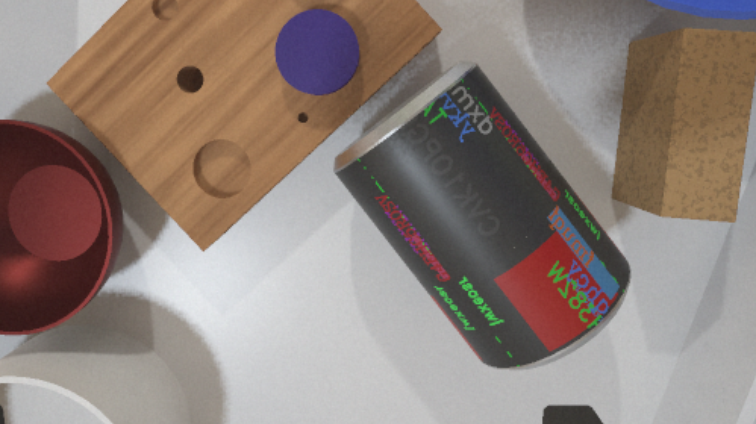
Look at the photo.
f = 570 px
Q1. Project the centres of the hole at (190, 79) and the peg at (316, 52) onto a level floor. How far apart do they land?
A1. About 5.9 cm.

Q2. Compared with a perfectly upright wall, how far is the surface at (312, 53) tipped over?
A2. About 90 degrees.

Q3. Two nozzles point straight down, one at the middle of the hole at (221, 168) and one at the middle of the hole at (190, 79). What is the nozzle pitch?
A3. About 4.3 cm.

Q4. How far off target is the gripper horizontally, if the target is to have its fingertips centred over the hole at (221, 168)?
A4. About 6.1 cm.

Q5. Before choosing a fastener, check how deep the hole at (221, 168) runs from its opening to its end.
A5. About 0.6 cm.

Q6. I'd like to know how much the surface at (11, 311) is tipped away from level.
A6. About 71 degrees.

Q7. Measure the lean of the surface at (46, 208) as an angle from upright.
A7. About 90 degrees.

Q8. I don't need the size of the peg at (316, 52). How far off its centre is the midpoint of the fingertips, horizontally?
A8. About 8.7 cm.

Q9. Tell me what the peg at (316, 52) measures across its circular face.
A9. About 3.6 cm.

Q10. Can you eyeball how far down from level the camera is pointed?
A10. About 80 degrees.

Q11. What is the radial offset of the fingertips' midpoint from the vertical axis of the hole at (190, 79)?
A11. About 9.9 cm.

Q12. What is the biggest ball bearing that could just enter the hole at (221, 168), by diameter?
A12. About 2.7 cm.

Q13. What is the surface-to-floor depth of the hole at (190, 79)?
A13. About 2.3 cm.

